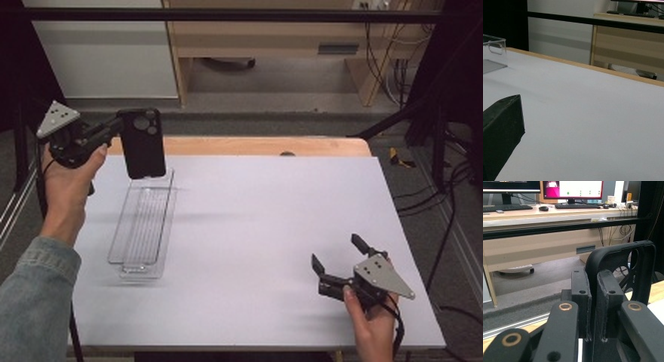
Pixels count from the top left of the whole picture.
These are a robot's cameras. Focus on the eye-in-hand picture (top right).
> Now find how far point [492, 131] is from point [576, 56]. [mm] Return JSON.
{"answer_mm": 1617}
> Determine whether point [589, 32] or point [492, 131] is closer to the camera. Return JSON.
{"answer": "point [492, 131]"}
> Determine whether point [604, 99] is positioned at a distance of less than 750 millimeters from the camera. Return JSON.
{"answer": true}
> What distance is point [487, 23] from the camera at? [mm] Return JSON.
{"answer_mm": 1197}
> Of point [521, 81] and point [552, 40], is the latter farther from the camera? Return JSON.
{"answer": true}
